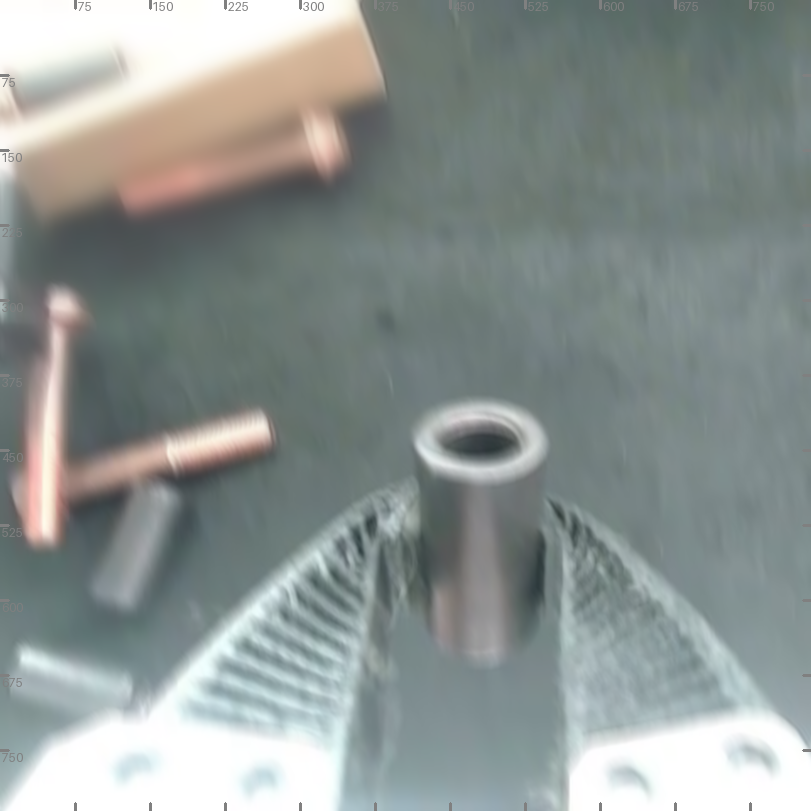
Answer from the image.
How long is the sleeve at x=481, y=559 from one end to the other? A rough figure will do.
Roughly 41 mm
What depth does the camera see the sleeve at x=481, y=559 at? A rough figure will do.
Roughly 115 mm
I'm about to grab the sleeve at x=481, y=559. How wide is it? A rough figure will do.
Roughly 19 mm
